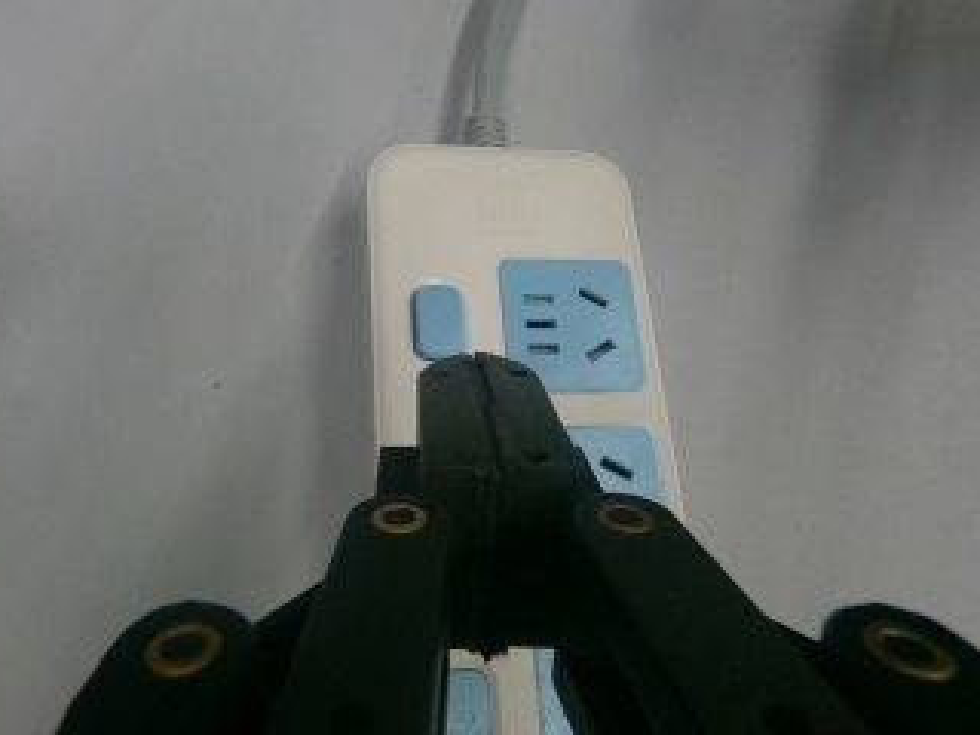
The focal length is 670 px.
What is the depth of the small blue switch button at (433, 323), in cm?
16.4
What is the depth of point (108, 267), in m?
0.183
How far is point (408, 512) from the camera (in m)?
0.073
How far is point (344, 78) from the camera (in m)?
0.211
